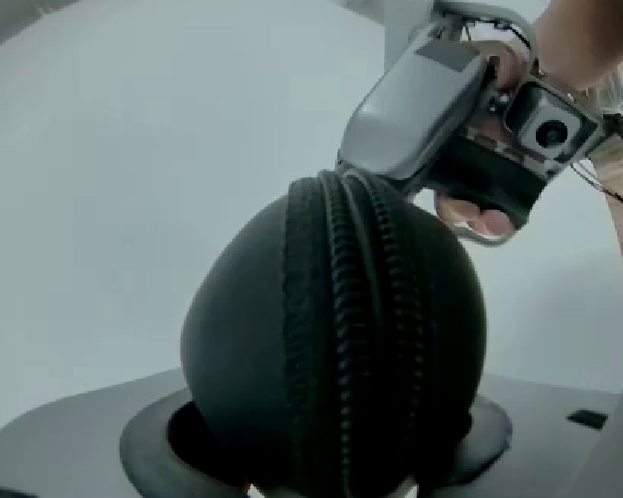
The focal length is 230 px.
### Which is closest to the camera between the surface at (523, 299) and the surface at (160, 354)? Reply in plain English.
Going with the surface at (160, 354).

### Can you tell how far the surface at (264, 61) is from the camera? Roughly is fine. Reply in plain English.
Estimated at 30 inches.

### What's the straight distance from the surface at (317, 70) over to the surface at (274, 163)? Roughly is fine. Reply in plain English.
I get 22 inches.

